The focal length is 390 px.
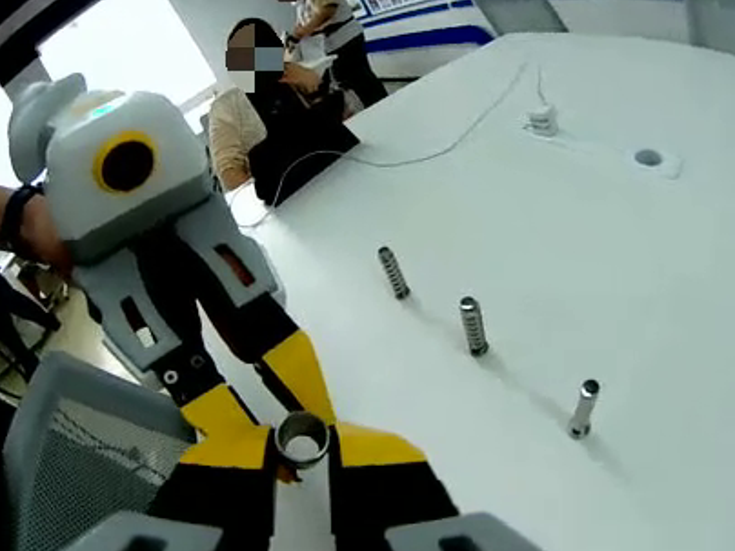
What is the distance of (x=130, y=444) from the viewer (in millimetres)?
291

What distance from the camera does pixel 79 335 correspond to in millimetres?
2320

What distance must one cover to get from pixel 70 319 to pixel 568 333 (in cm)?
364.6

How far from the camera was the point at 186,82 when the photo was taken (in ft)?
11.757

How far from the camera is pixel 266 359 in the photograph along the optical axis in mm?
139

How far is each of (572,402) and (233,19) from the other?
189.22 inches

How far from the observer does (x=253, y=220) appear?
65.7 centimetres

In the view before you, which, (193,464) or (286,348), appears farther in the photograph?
(286,348)

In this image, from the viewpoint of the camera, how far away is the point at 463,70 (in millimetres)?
856

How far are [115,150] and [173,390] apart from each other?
94 mm

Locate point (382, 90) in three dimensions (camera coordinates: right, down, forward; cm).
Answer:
(14.8, -133.1, 254.2)

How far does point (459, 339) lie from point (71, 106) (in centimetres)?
31.4

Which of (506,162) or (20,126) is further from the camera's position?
(506,162)

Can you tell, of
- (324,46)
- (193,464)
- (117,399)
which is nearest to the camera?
(193,464)

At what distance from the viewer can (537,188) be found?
0.421 meters

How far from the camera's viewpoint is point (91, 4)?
2613 millimetres

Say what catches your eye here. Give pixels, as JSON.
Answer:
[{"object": "spring", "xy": [302, 437]}]

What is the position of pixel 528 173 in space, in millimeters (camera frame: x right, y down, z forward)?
(209, -124, 447)
